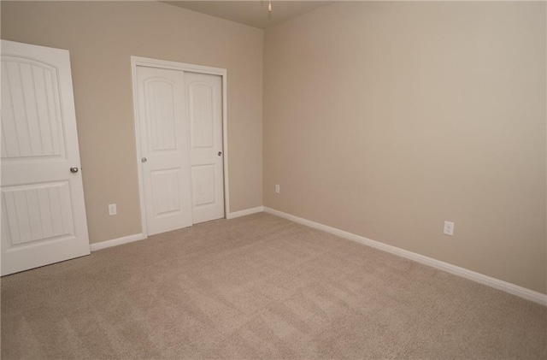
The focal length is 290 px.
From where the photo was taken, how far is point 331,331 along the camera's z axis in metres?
1.88

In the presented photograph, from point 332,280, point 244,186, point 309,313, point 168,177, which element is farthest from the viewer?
point 244,186

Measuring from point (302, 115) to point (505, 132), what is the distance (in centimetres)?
211

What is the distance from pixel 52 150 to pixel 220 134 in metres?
1.90

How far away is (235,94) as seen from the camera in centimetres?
399

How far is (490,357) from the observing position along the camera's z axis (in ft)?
5.51

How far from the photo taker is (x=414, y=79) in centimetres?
268

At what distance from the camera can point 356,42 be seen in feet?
10.1

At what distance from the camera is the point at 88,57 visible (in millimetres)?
2816

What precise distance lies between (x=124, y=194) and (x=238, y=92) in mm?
1952

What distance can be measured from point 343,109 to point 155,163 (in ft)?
7.37

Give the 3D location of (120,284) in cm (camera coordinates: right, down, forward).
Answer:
(-127, 86, 243)

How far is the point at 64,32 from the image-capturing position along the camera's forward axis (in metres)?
2.66

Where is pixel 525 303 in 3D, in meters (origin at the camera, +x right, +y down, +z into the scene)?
(1.89, 0.92, 2.20)

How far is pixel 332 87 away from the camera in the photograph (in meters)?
3.36

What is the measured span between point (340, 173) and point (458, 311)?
1.76 meters

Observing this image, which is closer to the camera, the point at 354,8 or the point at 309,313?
the point at 309,313

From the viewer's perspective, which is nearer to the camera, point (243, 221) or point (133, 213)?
point (133, 213)

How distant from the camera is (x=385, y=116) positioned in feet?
9.61

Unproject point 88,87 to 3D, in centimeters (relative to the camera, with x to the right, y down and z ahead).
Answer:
(-180, -90, 286)

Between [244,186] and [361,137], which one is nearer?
[361,137]

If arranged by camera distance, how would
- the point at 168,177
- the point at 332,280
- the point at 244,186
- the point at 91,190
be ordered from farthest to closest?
the point at 244,186 > the point at 168,177 > the point at 91,190 > the point at 332,280

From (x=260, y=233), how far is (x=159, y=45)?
243 centimetres
